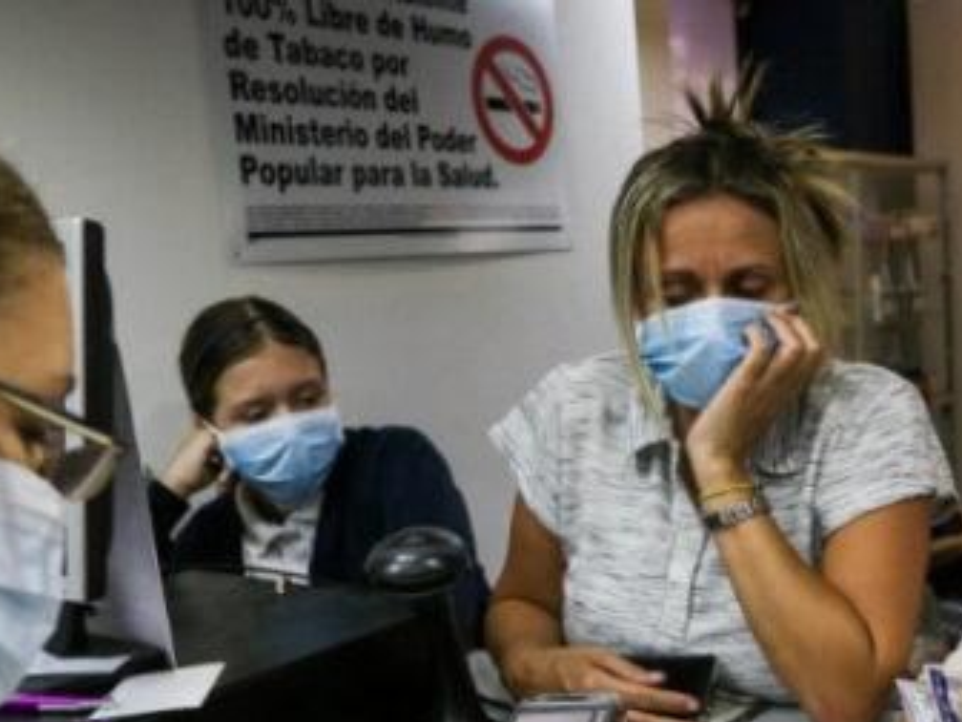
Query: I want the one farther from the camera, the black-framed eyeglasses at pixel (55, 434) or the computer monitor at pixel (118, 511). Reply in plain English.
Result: As for the black-framed eyeglasses at pixel (55, 434) and the computer monitor at pixel (118, 511), the farther away is the computer monitor.
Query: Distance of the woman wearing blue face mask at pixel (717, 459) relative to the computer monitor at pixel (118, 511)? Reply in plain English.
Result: The computer monitor at pixel (118, 511) and the woman wearing blue face mask at pixel (717, 459) sit about 0.534m from each other.
